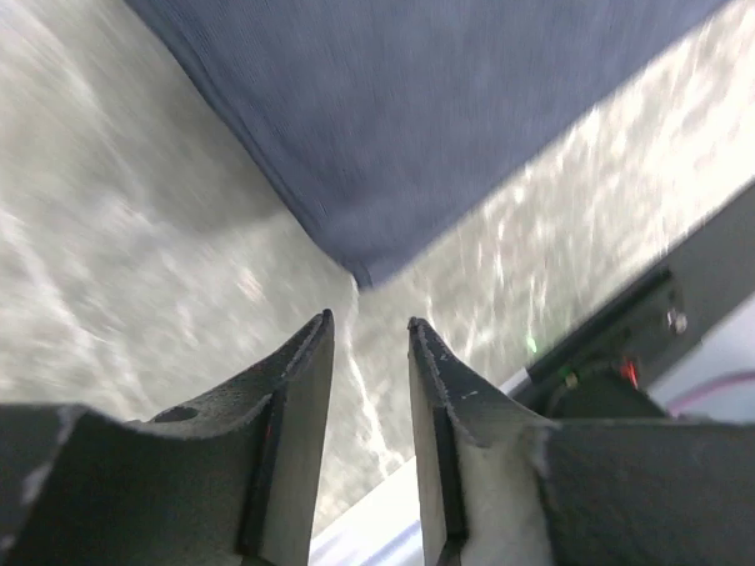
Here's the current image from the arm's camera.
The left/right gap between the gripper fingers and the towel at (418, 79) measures 1.5 cm right.
